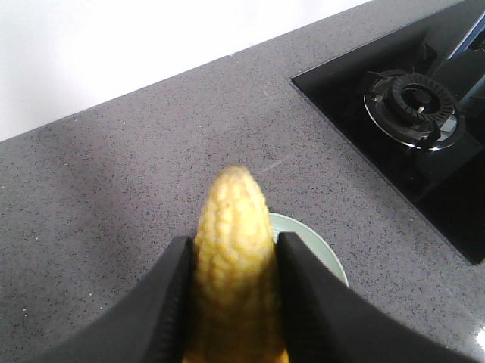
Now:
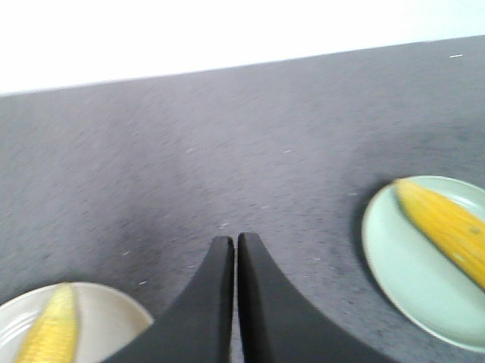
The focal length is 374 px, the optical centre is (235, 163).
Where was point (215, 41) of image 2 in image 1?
out of view
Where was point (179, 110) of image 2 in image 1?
out of view
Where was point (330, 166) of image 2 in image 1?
[148, 227]
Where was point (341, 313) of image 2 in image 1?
out of view
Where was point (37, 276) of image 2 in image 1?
out of view
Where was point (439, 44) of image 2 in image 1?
[240, 57]
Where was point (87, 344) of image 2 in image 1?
out of view
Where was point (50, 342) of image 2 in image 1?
out of view
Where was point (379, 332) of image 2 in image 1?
out of view
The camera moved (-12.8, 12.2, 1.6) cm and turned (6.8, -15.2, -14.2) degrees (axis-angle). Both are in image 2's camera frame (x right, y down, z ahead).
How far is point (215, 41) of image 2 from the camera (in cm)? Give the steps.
In image 1: out of view, so can't triangulate
Depth by eye ≈ 54.3 cm
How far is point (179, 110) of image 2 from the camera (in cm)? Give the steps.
In image 1: out of view, so can't triangulate
Depth by eye ≈ 51.7 cm
